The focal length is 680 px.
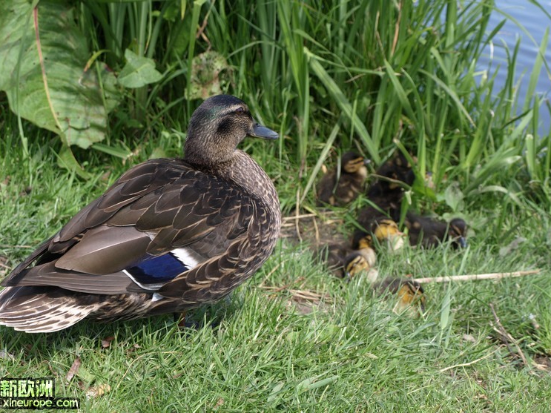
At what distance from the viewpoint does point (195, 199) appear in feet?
9.24

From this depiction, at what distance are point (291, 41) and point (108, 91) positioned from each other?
1.11m

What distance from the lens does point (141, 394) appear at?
8.22 feet

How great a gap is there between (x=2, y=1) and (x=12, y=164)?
93 cm

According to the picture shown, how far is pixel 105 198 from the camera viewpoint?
2.81 metres

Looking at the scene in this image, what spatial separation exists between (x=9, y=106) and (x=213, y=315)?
191 centimetres

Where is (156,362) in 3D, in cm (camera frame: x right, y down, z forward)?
(-47, 62, 268)

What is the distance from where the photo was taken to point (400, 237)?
13.1ft

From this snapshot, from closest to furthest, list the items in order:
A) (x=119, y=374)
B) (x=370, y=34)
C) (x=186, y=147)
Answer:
(x=119, y=374) < (x=186, y=147) < (x=370, y=34)

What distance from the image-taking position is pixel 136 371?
103 inches

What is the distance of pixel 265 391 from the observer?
101 inches

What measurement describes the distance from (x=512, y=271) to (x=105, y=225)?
226 cm

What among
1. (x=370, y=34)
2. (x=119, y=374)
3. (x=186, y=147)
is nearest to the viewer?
(x=119, y=374)

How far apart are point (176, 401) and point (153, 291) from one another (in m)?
0.44

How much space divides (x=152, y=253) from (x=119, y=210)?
0.23m

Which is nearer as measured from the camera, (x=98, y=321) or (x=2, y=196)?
(x=98, y=321)

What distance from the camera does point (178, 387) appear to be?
2530 mm

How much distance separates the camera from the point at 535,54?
20.9 feet

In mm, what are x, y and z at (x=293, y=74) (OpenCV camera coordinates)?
(106, -788, 4079)

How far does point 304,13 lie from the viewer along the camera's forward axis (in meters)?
4.07

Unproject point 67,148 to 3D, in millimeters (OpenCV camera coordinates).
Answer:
(-1192, -331, 3896)

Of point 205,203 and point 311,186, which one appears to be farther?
point 311,186

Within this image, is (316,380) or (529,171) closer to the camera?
(316,380)
